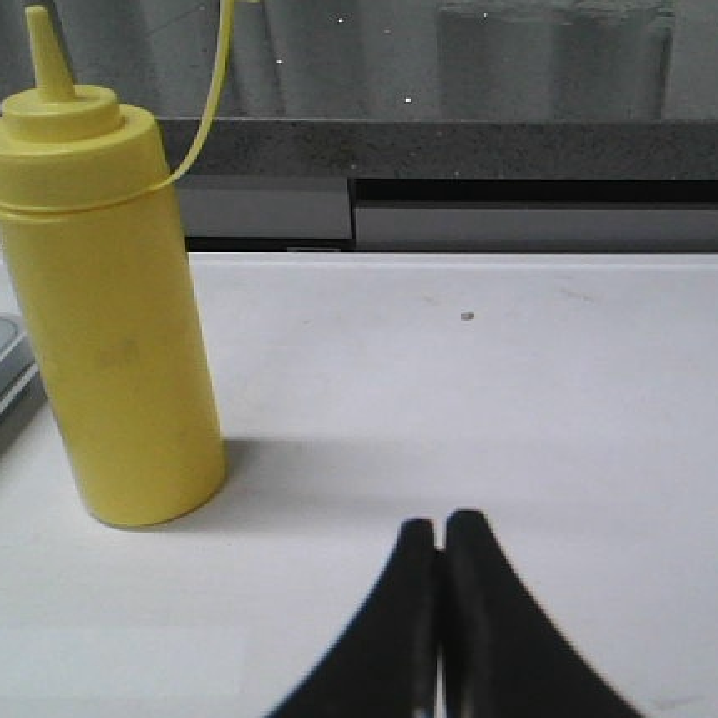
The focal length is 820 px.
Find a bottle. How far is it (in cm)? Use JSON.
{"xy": [70, 162], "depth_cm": 26.7}
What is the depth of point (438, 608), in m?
0.088
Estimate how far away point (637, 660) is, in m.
0.291
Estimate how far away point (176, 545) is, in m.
0.340
